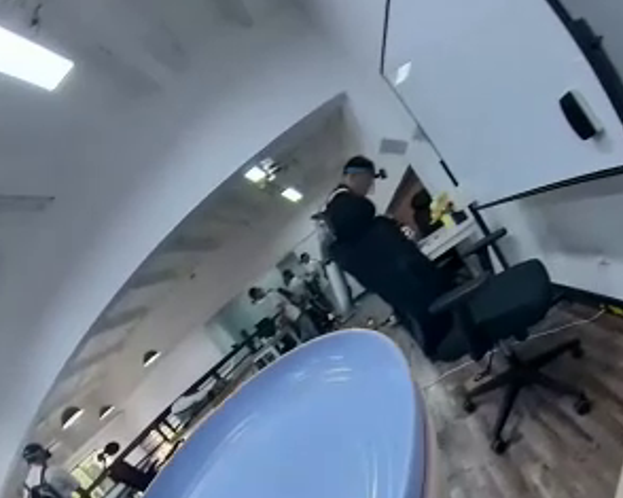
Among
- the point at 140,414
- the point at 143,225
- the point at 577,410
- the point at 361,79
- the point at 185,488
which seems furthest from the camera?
the point at 140,414

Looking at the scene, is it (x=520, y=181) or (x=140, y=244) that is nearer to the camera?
(x=520, y=181)

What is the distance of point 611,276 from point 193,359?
475.7 cm

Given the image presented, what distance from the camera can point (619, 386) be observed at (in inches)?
30.03

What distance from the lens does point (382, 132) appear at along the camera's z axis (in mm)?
2684

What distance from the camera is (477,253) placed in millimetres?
1371

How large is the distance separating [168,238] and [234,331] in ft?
6.513

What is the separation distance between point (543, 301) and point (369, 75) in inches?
84.85

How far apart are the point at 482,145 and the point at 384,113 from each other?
1.582 m

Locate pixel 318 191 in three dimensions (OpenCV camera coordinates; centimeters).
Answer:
(8.8, -75.8, 449.1)

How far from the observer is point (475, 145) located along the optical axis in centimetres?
121.0

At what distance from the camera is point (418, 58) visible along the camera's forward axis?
1227 mm

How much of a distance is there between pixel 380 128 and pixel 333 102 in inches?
17.26

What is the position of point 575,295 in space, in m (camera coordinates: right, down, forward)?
(1.490, 0.175, 1.448)

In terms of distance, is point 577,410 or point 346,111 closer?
point 577,410

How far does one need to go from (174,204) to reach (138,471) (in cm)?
229.1

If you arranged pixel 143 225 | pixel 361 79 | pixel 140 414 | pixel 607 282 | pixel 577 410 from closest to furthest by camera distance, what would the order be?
1. pixel 577 410
2. pixel 607 282
3. pixel 361 79
4. pixel 143 225
5. pixel 140 414

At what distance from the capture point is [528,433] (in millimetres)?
916

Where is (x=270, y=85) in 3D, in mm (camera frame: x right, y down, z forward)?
(-374, -1349, 2772)

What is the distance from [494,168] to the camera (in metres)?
1.156

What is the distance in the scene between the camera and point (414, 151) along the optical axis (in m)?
2.574

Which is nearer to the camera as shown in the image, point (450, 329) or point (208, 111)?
point (450, 329)

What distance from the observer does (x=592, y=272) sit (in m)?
1.221
